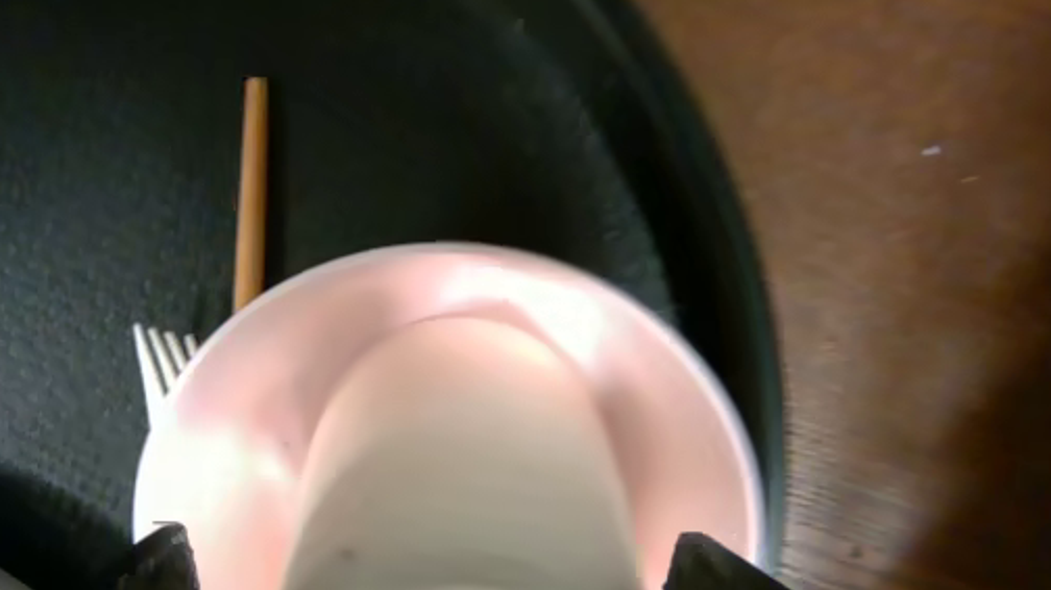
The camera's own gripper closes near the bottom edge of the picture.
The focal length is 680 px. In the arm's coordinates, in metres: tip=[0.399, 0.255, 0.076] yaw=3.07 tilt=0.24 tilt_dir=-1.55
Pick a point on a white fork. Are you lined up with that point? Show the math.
White fork: pixel (161, 361)
Spot straight below the gripper: (428, 564)
Offset right in the image ≈ -0.071 m
Offset up in the image ≈ 0.008 m
Image right, in the arm's axes = (cos(yaw), sin(yaw)) = (cos(3.07), sin(3.07)) = (-0.997, 0.072)
Image up, in the arm's axes = (-sin(yaw), cos(yaw)) = (-0.072, -0.997)
Move = offset right × image right + offset up × image up = -0.071 × (-0.997, 0.072) + 0.008 × (-0.072, -0.997) = (0.070, -0.013) m
Target = tip + move = (0.399, 0.255) + (0.070, -0.013) = (0.469, 0.242) m
Length of the move = √(0.070² + (-0.013)²) = 0.071 m
Lined up (within 0.02 m)? 0.071 ≥ 0.02, so no
